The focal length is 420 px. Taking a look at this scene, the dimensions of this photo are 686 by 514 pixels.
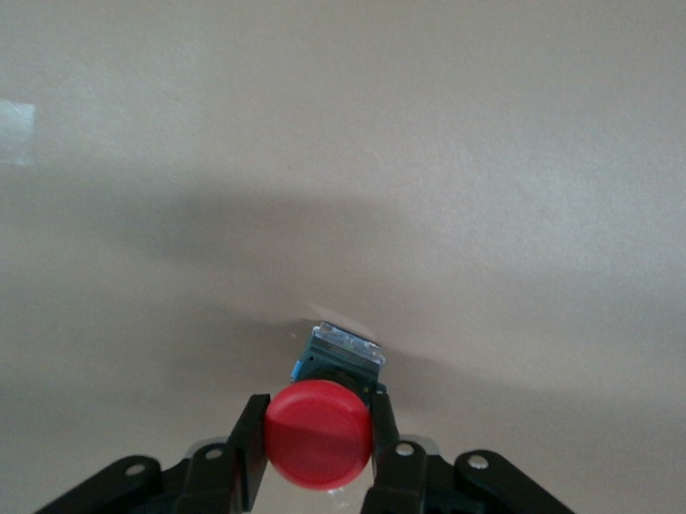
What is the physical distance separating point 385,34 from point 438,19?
25 mm

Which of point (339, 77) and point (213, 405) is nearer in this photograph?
point (339, 77)

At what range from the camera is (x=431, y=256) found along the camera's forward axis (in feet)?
0.672

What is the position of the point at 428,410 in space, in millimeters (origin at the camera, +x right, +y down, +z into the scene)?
(43, 79, 219)

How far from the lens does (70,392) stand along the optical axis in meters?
0.227

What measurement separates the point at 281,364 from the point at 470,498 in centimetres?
13.3

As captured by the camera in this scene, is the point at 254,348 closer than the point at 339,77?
No

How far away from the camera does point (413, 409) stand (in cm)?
22.0

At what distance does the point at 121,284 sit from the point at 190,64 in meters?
0.115

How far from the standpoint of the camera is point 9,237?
0.699ft

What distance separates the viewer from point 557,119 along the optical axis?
19.1 centimetres

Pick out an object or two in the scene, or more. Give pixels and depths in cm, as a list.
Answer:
- red button [318, 433]: 14.9 cm

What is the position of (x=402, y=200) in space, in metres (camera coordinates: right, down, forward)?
(0.027, -0.029, 0.201)

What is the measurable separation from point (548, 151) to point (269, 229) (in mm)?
138

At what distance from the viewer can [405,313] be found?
0.211m

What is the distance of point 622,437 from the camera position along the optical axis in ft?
0.713

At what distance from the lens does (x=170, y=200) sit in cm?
20.6
